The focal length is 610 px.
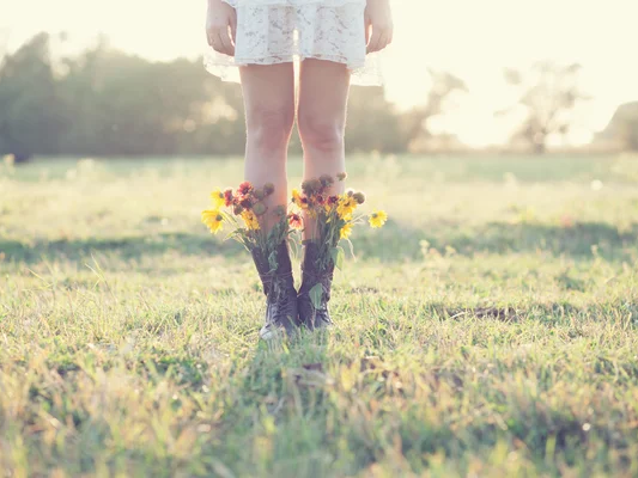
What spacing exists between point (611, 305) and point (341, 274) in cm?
150

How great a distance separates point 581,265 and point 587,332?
192cm

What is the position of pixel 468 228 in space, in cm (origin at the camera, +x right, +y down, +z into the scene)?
(150, -10, 612)

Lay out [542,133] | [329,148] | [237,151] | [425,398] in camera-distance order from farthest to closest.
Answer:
[542,133] > [237,151] > [329,148] > [425,398]

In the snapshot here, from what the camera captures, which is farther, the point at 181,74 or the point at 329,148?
the point at 181,74

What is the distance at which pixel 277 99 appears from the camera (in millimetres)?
2512

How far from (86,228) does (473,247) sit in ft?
12.2

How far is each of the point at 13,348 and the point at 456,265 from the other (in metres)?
3.03

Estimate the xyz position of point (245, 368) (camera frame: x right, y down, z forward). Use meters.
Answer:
(-0.24, 0.43, 2.04)

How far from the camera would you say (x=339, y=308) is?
296cm

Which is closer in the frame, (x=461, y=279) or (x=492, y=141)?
(x=461, y=279)

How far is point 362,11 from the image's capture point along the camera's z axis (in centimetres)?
241

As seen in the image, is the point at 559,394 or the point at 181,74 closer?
the point at 559,394

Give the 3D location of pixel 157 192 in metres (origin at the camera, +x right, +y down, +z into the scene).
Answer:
(-2.56, -0.73, 9.71)

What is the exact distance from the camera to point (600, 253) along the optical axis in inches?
195

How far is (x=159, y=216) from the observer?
687cm

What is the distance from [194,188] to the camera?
35.0 ft

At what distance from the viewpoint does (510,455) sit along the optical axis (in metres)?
1.50

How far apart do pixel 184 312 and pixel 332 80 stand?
124cm

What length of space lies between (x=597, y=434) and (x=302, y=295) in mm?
1306

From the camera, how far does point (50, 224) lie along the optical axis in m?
6.38

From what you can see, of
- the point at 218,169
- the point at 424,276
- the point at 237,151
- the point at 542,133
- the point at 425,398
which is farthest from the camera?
the point at 542,133

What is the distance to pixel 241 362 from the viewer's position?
2.12 metres
